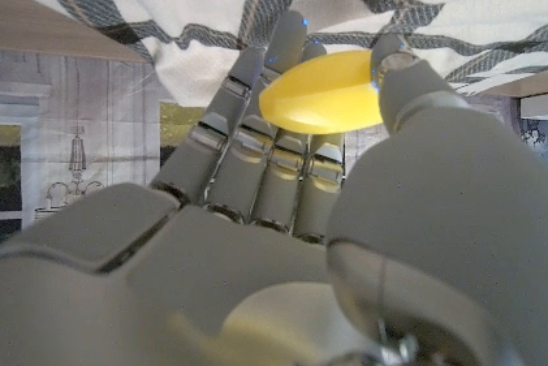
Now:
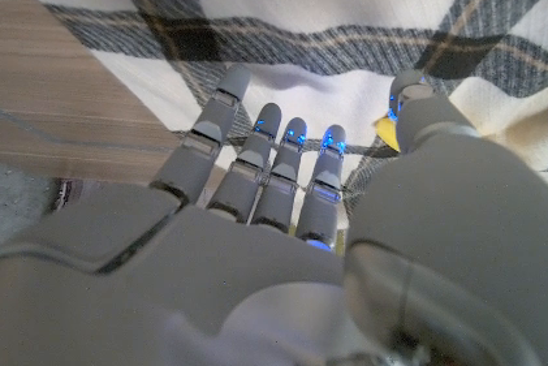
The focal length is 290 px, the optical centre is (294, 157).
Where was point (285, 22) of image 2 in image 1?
out of view
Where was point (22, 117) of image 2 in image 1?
out of view
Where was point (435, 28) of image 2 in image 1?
out of view
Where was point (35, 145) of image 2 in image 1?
out of view
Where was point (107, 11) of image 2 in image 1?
out of view
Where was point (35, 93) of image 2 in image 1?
out of view
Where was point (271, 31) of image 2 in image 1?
out of view
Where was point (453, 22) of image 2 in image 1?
out of view
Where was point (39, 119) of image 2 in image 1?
out of view
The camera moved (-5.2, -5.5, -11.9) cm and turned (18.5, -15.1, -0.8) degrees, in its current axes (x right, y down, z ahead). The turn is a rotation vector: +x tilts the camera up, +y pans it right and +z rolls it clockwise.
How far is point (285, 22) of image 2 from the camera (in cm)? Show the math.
Same point in image 1: out of view, so can't triangulate
Depth by eye ≈ 16.0 cm
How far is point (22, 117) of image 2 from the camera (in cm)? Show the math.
Same point in image 1: out of view, so can't triangulate
Depth by eye ≈ 32.7 cm
